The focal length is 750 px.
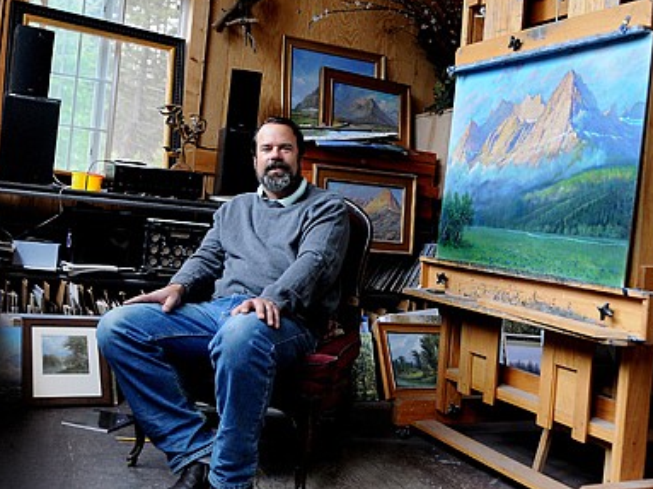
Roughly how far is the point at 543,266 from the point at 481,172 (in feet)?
1.71

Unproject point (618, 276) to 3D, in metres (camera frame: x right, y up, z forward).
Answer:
(0.86, -0.10, 2.19)

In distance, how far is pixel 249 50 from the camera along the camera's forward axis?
430 centimetres

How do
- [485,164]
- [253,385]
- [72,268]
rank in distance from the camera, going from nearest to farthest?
[253,385] < [485,164] < [72,268]

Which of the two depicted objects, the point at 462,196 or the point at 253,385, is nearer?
the point at 253,385

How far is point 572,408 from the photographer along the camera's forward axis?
2.37 metres

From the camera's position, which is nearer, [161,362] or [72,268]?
[161,362]

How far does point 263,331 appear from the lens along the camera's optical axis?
2169 millimetres

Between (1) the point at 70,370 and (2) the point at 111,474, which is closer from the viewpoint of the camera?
(2) the point at 111,474

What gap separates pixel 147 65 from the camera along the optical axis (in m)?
4.11

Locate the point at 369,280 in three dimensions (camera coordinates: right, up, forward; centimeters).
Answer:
(24, -20, 428)

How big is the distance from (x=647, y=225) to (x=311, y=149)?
208 centimetres

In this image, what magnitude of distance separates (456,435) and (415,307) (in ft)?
4.89

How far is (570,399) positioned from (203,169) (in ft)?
8.24

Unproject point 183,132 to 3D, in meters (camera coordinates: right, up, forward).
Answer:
(-0.75, 0.59, 4.01)

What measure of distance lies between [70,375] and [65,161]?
4.31 feet

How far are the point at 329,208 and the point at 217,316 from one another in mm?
512

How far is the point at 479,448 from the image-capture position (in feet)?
8.70

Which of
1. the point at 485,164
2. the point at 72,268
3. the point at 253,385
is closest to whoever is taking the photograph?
the point at 253,385

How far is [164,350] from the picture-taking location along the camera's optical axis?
236 centimetres

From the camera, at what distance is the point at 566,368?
240cm

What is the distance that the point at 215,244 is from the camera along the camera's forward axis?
276 cm

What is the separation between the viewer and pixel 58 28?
391 cm
